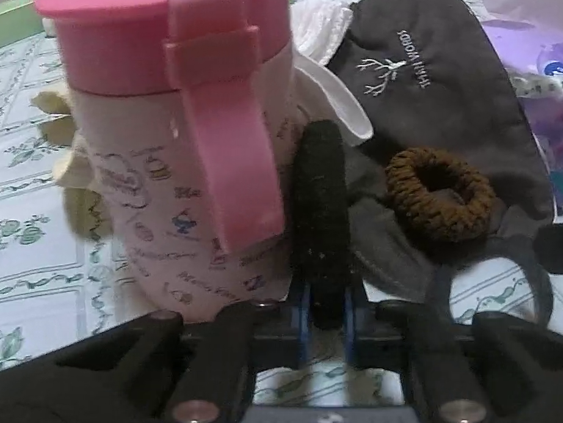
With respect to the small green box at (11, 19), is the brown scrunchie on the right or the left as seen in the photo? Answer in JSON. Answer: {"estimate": "right"}
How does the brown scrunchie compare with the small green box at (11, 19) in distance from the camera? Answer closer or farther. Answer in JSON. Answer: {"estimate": "closer"}
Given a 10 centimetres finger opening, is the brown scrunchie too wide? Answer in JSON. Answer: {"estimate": false}
